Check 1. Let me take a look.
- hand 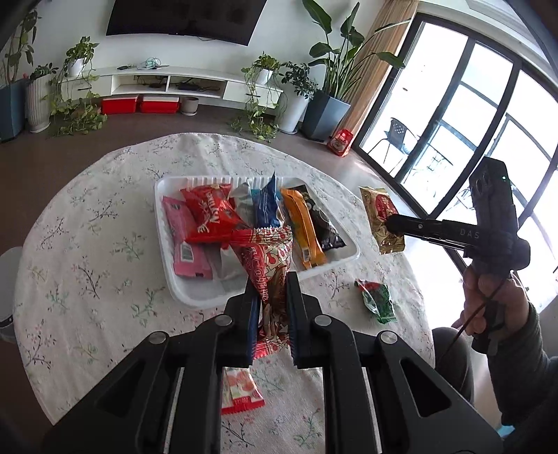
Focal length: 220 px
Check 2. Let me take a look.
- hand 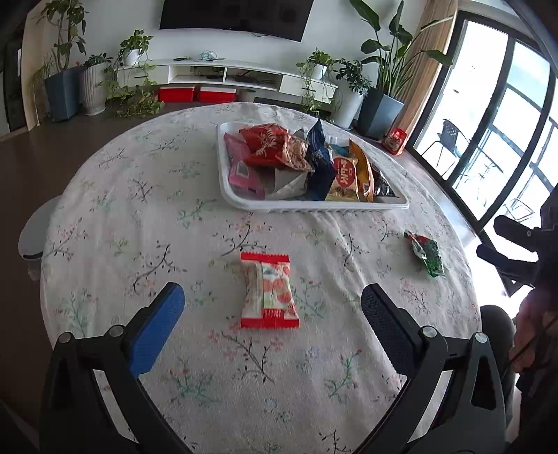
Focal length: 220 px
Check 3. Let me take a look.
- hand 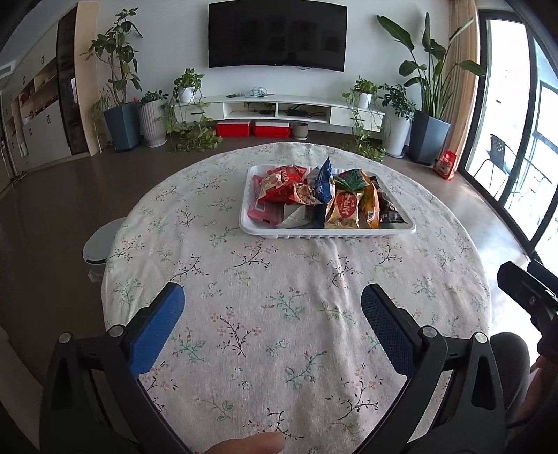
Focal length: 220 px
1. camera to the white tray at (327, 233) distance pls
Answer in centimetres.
28
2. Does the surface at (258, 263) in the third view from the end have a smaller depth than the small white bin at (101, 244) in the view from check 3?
yes
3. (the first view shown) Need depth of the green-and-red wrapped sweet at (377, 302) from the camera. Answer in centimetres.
28
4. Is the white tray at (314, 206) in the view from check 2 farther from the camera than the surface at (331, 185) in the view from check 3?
no
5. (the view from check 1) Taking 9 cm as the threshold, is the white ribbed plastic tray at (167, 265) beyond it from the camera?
yes
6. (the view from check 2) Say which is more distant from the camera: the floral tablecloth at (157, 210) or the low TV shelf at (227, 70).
low TV shelf
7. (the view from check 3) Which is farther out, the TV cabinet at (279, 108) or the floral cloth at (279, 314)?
TV cabinet
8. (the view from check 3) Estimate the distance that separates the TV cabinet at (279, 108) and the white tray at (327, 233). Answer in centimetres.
198
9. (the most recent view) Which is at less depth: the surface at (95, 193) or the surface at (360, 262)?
surface at (360, 262)
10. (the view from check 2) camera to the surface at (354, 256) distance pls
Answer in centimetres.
23
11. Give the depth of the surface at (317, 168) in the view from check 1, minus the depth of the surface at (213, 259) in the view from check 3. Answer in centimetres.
147
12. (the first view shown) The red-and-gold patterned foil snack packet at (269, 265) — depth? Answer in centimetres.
11
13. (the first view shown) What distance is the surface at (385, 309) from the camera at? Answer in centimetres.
27
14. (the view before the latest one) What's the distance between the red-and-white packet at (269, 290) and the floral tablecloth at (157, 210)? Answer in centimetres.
14
